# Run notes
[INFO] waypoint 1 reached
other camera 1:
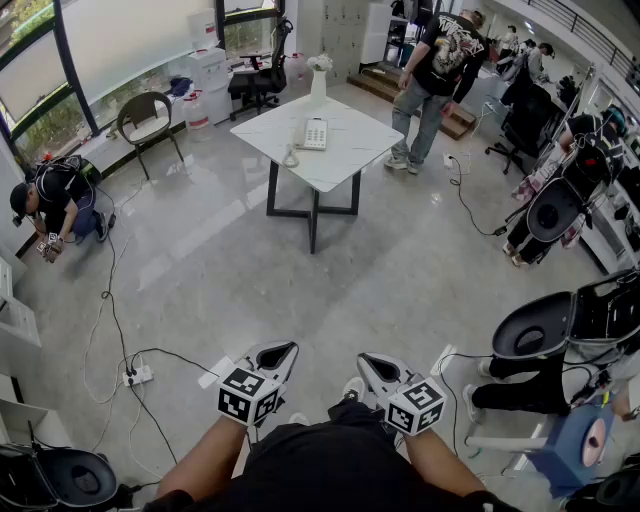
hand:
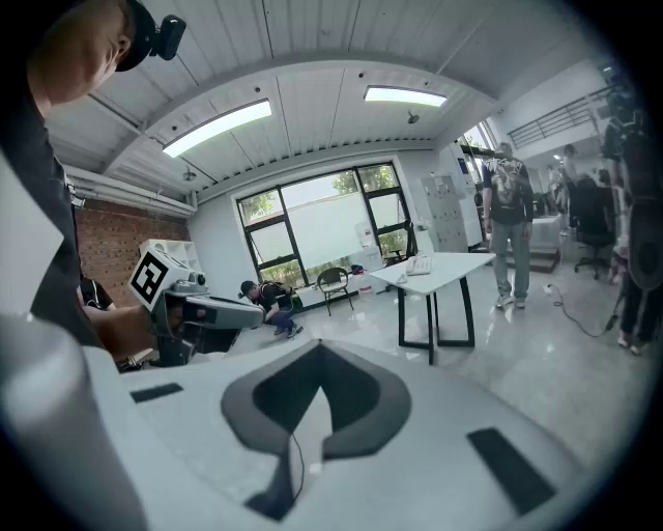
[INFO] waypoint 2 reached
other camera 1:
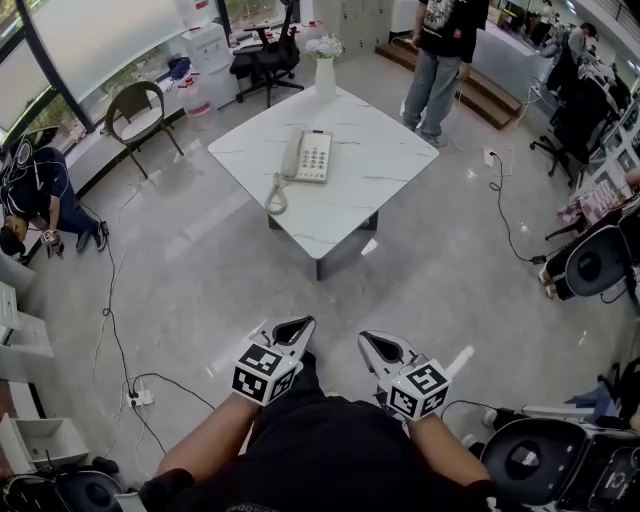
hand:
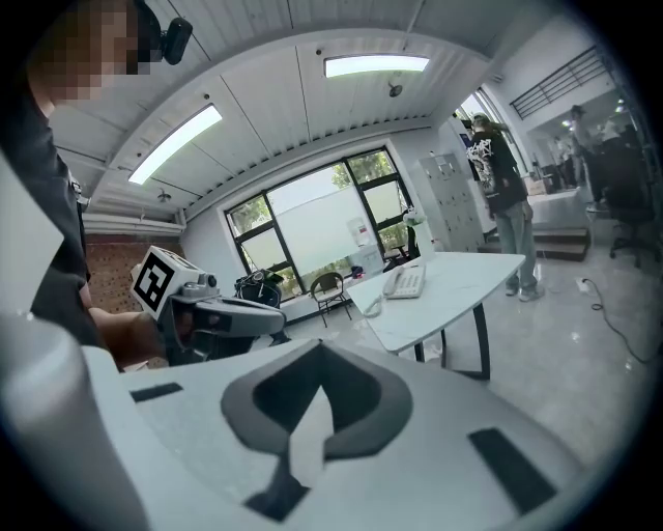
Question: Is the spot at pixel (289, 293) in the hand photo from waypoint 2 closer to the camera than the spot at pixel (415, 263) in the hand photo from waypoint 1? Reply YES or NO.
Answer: NO

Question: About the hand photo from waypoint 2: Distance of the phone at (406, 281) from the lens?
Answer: 2.1 feet

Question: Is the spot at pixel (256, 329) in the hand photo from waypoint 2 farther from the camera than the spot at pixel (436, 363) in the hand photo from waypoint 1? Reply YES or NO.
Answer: NO

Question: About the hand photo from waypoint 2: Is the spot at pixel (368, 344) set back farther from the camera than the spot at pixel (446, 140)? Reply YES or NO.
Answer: NO

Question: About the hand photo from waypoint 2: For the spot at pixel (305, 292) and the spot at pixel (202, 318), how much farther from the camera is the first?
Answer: 9.3 feet

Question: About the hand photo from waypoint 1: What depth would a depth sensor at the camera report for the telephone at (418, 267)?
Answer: 3.1 feet

